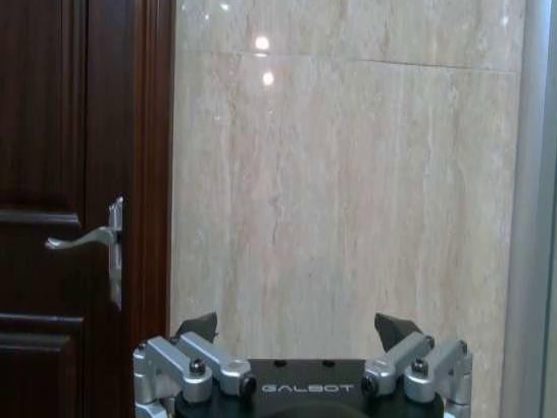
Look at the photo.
Q: Compute the depth difference, point x=556, y=411 minus point x=172, y=385. Tell me briefly.
A: Close to 31.4 cm.
Q: Estimate the distance from the camera to point x=319, y=7. Answer in a sentence.
A: I'd say 47.3 cm.
Q: As seen in the photo, which lies farther from the camera: point x=99, y=155 or point x=262, y=94? Answer in a sentence.
A: Point x=99, y=155 is the farther one.
Q: At what distance from the camera does point x=552, y=47 appear? Tell me briefly.
A: Around 44.6 cm.
Q: I'd like the distance from the camera to point x=260, y=309. Tell me briefly.
A: Estimated at 48.8 cm.
Q: distance from point x=262, y=94 to point x=552, y=47? Tell me briefly.
A: Around 39.8 cm, point to point.
